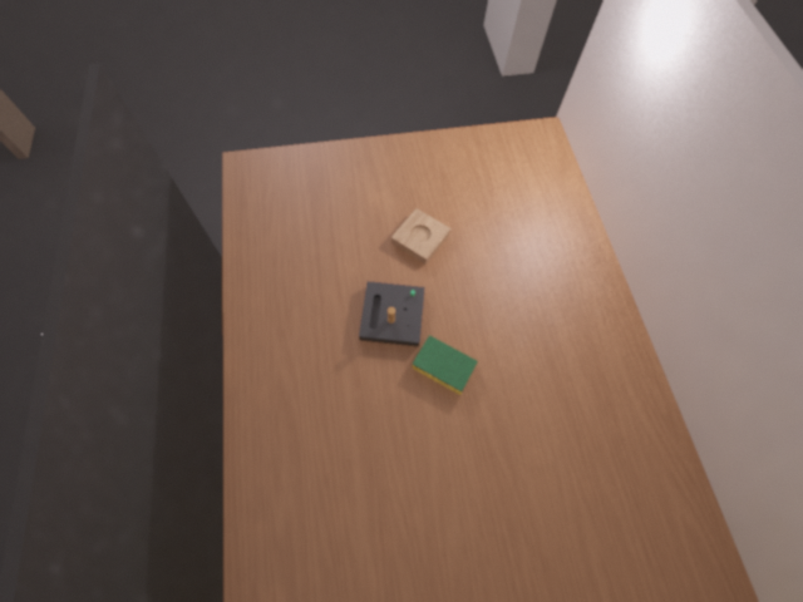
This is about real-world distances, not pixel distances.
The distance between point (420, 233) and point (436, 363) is 31.0 cm.
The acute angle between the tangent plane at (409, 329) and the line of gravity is 90°.
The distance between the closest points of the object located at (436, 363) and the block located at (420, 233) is 17.9 cm.
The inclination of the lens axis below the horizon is 65°.
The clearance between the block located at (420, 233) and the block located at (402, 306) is 6.9 cm.
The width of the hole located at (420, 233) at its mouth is 4.8 cm.
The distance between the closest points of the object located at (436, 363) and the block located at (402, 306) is 0.8 cm.
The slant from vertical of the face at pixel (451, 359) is 90°.
